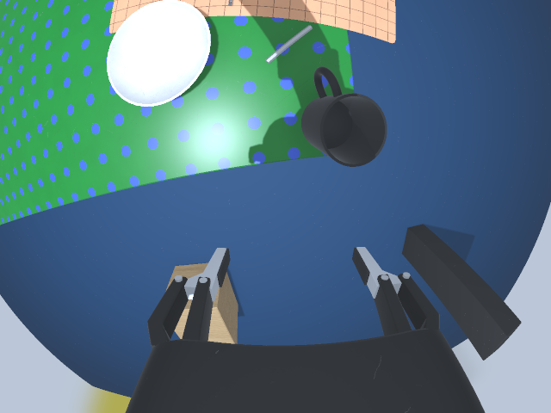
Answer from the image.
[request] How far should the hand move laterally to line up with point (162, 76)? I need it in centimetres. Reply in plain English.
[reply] The side-to-side move that centers the gripper on point (162, 76) is 16.3 centimetres to the left.
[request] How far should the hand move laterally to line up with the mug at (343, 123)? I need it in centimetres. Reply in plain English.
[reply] The side-to-side move that centers the gripper on the mug at (343, 123) is 8.2 centimetres to the right.
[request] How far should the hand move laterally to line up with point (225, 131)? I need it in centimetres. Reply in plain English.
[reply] The side-to-side move that centers the gripper on point (225, 131) is 7.9 centimetres to the left.
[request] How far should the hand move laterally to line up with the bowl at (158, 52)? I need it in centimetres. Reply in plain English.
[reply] The side-to-side move that centers the gripper on the bowl at (158, 52) is 16.8 centimetres to the left.
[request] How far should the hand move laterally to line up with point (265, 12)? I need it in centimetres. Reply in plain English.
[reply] The side-to-side move that centers the gripper on point (265, 12) is 2.6 centimetres to the left.
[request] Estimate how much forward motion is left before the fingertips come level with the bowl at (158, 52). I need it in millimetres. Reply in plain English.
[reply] To be level with the bowl at (158, 52), the gripper must still advance 148 millimetres.
